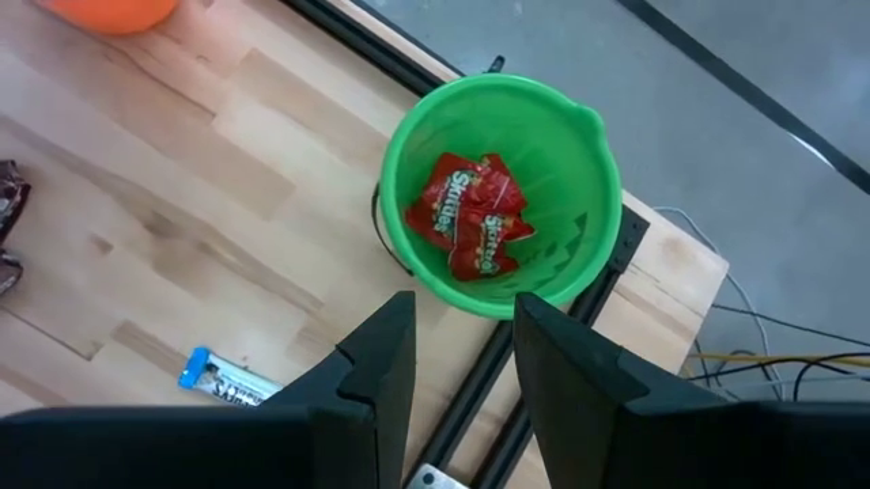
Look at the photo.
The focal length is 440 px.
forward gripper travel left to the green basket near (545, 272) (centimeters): 21
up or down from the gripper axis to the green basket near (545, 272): down
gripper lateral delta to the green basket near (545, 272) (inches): 3 to the right
